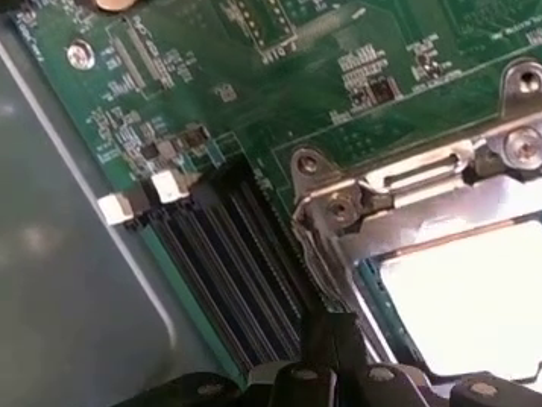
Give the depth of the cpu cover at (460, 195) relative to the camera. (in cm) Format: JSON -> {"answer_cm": 13.6}
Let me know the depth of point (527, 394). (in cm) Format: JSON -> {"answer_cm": 10.2}
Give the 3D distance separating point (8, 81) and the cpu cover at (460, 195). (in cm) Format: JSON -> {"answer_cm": 12.4}
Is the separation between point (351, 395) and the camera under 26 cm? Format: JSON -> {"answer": true}
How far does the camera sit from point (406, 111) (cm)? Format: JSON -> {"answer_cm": 13.9}
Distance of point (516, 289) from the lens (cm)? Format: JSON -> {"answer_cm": 14.1}
